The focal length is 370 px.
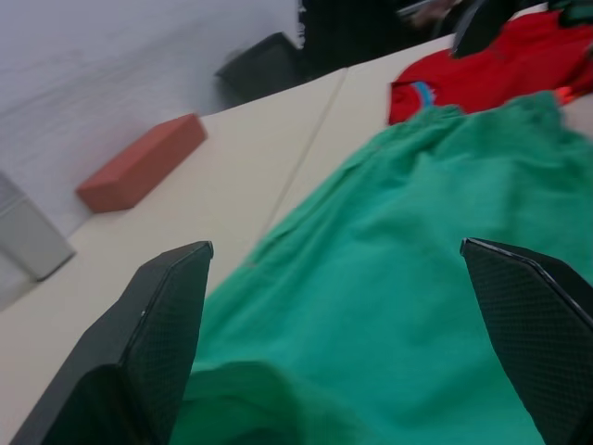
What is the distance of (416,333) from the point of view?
171 millimetres

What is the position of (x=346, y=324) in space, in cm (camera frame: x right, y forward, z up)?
(2.6, 19.0, -5.4)

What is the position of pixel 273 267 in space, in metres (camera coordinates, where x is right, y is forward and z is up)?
(-0.016, 0.252, -0.031)

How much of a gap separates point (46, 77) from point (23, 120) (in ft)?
0.304

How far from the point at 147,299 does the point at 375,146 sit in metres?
0.312

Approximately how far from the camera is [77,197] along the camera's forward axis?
24.18 inches

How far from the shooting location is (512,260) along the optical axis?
0.259 feet

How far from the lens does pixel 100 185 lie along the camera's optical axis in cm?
59.9

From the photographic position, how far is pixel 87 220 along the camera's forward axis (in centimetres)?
62.7

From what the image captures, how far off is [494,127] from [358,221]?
0.436 feet

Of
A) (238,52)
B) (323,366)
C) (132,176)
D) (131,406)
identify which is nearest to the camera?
(131,406)

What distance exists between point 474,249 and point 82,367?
0.092 m

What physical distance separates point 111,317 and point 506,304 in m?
0.083

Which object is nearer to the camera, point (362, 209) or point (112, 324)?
point (112, 324)

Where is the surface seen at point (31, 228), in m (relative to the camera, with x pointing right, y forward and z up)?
(-0.351, 0.473, -0.008)

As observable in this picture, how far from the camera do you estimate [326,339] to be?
0.187m

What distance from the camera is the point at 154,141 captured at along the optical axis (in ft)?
2.195

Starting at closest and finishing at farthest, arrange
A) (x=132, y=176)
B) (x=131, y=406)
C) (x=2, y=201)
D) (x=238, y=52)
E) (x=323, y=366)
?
(x=131, y=406) < (x=323, y=366) < (x=2, y=201) < (x=132, y=176) < (x=238, y=52)

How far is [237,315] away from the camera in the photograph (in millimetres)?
229

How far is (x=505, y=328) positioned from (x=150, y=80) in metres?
0.849

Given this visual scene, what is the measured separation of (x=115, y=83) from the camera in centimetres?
70.9

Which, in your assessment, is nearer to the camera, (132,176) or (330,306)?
(330,306)

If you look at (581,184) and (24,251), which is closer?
(581,184)
